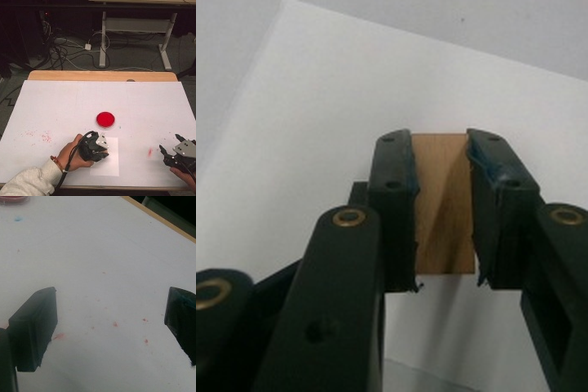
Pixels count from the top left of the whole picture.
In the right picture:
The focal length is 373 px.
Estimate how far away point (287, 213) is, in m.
0.12
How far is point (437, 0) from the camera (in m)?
0.13
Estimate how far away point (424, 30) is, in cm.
12.9
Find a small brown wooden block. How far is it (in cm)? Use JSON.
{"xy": [444, 213], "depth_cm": 10.2}
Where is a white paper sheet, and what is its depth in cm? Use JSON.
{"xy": [576, 136], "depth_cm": 11.9}
